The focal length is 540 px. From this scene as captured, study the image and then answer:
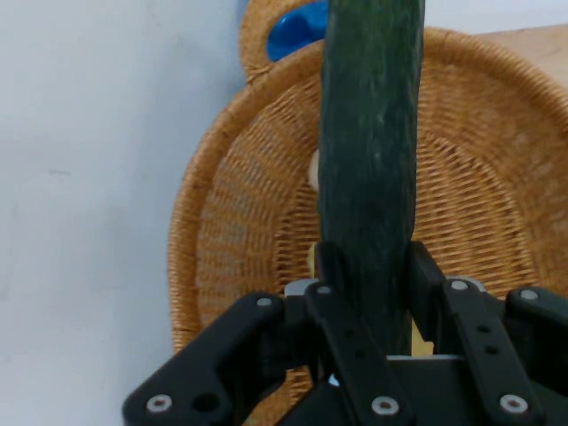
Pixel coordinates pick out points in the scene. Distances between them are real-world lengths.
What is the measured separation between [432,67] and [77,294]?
0.292 m

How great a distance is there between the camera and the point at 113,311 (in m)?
0.409

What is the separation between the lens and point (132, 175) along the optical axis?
43.5cm

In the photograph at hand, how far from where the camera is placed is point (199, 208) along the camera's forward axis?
366 millimetres

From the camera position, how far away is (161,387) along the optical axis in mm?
108

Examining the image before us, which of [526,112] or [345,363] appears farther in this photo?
[526,112]

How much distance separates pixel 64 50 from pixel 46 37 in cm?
1.5

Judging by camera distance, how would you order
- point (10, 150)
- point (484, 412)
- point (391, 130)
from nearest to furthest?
1. point (484, 412)
2. point (391, 130)
3. point (10, 150)

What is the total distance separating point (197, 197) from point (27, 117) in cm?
14.5

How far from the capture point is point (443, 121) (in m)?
0.359

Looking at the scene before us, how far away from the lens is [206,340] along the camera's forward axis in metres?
0.126

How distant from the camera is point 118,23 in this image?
45.4 centimetres

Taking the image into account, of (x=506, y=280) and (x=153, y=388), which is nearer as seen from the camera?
(x=153, y=388)

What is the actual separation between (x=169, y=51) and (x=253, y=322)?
383mm

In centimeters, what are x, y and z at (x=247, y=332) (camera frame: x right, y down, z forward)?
(-0.9, 2.9, 13.0)

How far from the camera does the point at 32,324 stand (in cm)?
37.6

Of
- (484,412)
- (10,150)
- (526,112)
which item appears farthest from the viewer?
(10,150)

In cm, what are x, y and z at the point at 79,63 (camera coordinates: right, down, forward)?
(-16.1, -11.7, 42.7)

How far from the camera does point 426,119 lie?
36.5 centimetres

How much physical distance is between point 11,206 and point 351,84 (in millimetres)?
295

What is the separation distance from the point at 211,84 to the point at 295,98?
0.376 ft

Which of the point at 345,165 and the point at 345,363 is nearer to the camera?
the point at 345,363

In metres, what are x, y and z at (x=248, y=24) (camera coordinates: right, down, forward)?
(-0.022, -0.112, 0.322)
